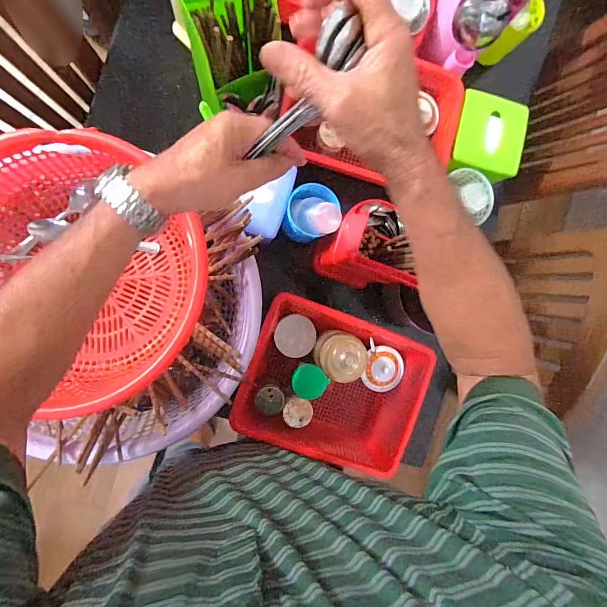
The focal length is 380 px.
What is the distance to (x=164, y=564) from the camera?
0.844ft

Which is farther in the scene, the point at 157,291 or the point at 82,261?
the point at 157,291

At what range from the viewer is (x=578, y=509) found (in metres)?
0.256

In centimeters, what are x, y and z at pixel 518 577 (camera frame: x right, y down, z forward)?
(12.4, 15.8, 21.9)

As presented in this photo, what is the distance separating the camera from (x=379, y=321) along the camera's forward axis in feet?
2.459

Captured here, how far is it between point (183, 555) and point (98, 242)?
23.7 centimetres

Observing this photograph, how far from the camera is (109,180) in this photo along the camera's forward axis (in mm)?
308

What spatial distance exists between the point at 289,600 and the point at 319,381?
398mm

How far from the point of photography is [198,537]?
0.946 feet

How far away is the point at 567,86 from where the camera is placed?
0.782 m

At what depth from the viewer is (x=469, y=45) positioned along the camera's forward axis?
61.3cm

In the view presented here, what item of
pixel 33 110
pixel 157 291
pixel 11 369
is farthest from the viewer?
pixel 33 110

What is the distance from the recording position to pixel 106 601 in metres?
0.226

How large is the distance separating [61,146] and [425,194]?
464 mm

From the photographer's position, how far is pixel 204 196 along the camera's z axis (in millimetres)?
320

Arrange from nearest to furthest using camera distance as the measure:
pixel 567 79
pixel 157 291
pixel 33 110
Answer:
1. pixel 157 291
2. pixel 33 110
3. pixel 567 79

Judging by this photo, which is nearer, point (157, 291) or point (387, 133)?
point (387, 133)

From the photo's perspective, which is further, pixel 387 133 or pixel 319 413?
pixel 319 413

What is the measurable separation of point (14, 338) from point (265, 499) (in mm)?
235

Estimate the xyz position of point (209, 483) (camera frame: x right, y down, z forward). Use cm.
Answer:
(-9.1, 17.4, 36.6)

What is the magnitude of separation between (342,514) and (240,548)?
8.2 centimetres

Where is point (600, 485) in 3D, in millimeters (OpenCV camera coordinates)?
(899, 549, 1146)

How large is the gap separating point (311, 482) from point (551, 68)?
0.981 metres
